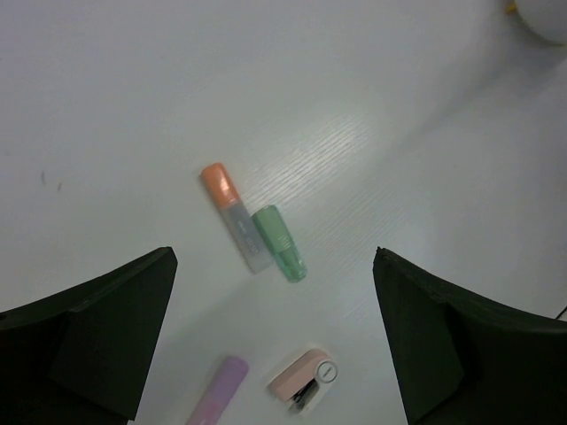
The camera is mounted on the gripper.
Q: If the orange-tipped highlighter at (215, 177) drifted to the right in the image, would it gain clearance from the pink stapler?
A: no
Q: Counting pixel columns from the left edge, does the pink stapler sit in a higher-numbered column than the orange-tipped highlighter at (215, 177)?
A: yes
